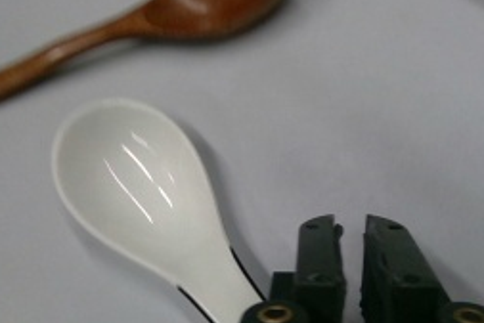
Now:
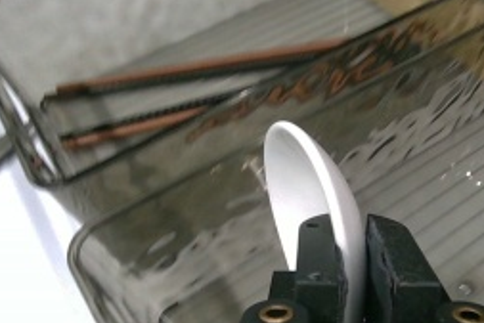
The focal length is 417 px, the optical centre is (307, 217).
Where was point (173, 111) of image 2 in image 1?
out of view
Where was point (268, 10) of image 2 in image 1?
out of view
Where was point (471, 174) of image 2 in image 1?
out of view
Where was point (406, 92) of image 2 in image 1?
out of view
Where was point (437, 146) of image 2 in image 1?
out of view
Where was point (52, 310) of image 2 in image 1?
out of view
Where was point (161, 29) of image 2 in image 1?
out of view
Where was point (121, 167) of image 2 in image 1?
out of view
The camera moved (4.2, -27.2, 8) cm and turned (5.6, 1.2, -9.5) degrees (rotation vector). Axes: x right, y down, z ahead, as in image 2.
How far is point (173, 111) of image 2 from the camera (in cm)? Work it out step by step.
Same point in image 1: out of view, so can't triangulate
Estimated depth: about 25.8 cm
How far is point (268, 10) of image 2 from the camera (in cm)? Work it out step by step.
Same point in image 1: out of view, so can't triangulate
Estimated depth: about 31.2 cm
